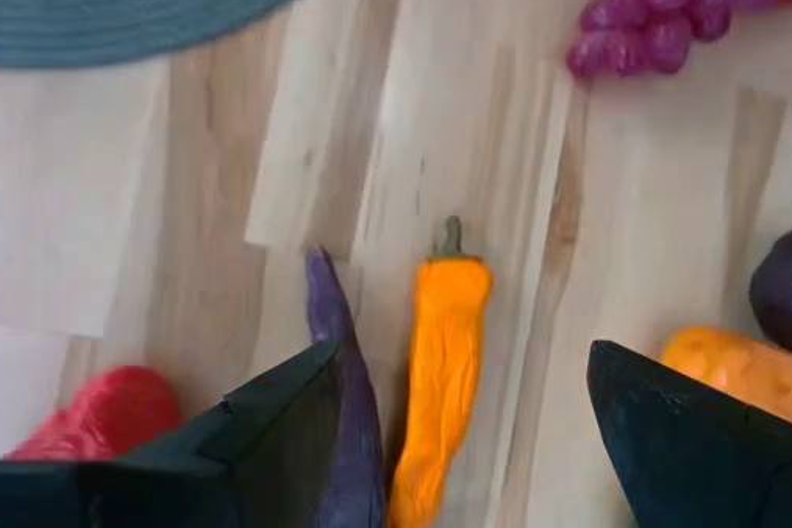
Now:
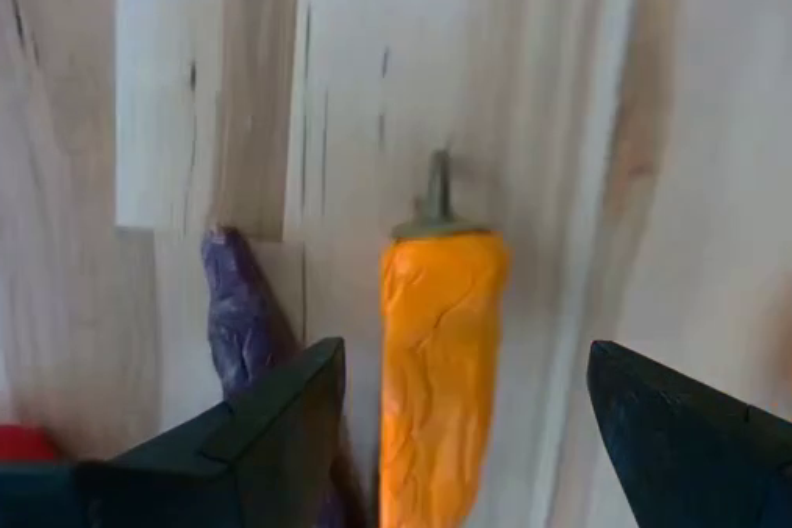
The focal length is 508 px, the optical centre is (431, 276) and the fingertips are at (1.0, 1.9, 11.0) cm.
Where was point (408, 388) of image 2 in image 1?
[433, 348]
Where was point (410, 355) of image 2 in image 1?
[435, 328]
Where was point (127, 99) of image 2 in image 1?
[266, 168]
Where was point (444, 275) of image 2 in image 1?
[457, 283]
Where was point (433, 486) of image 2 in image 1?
[446, 413]
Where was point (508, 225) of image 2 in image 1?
[489, 265]
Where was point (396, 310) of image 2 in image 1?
[426, 300]
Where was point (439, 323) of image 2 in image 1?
[453, 310]
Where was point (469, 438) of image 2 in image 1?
[467, 384]
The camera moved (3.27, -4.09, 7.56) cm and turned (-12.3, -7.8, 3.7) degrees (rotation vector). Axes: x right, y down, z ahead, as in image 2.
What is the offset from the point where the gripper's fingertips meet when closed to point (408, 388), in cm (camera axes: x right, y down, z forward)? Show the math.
Same point in image 1: (433, 348)
Lens distortion: small
Corrected for the turn = (433, 348) rotated by (12.3, 7.8, -3.7) degrees = (504, 236)
Shift in y = 236 - 388 = -152 px
Pixels from centre = 236 - 276 = -40 px
Depth = (focal length * move down - pixels from centre * move ahead) / shift = (508 * (-4.09) - (-40) * 7.56) / (-152) = (-2077.72 - (-302.4)) / (-152) = -1775.32 / (-152) = 11.7 cm
Right of the camera = (x - centre x) * depth / focal length = (408 - 431) * 11.7 / 508 = -0.5 cm
Down from the camera = (y - centre y) * depth / focal length = (388 - 276) * 11.7 / 508 = 2.6 cm
From the fingertips = (right, down, depth) - fingertips = (-0.5, 2.6, 11.7) - (1.0, 1.9, 11.0) = (-1.5, 0.7, 0.7) cm
If I closed now, would that point be between the fingertips? yes
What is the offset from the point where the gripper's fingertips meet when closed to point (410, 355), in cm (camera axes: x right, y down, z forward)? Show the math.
Same point in image 1: (435, 328)
Lens distortion: small
Corrected for the turn = (435, 328) rotated by (12.3, 7.8, -3.7) degrees = (505, 216)
Shift in y = 216 - 355 = -139 px
Pixels from centre = 216 - 276 = -60 px
Depth = (focal length * move down - pixels from centre * move ahead) / shift = (508 * (-4.09) - (-60) * 7.56) / (-139) = (-2077.72 - (-453.6)) / (-139) = -1624.12 / (-139) = 11.7 cm
Right of the camera = (x - centre x) * depth / focal length = (410 - 431) * 11.7 / 508 = -0.5 cm
Down from the camera = (y - centre y) * depth / focal length = (355 - 276) * 11.7 / 508 = 1.8 cm
From the fingertips = (right, down, depth) - fingertips = (-0.5, 1.8, 11.7) - (1.0, 1.9, 11.0) = (-1.5, -0.1, 0.7) cm
If I closed now, would that point be between the fingertips? maybe
